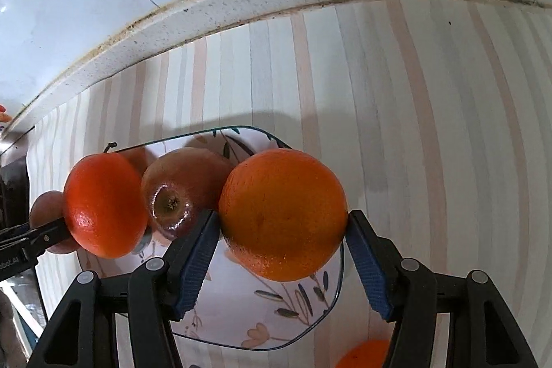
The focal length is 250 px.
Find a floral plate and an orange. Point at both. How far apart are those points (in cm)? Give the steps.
Floral plate: at (240, 310), depth ≈ 15.8 cm
Orange: at (281, 202), depth ≈ 9.4 cm
Difference in the image plane ≈ 10.3 cm
Depth difference = 15.8 - 9.4 = 6.4 cm
Total distance = √(difference in the image plane² + depth difference²) = √(10.3² + 6.4²) = 12.1 cm
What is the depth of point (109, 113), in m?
0.246
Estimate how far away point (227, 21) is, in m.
0.209
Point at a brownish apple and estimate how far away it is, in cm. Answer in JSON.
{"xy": [183, 182], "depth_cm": 12.8}
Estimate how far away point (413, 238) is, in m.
0.146
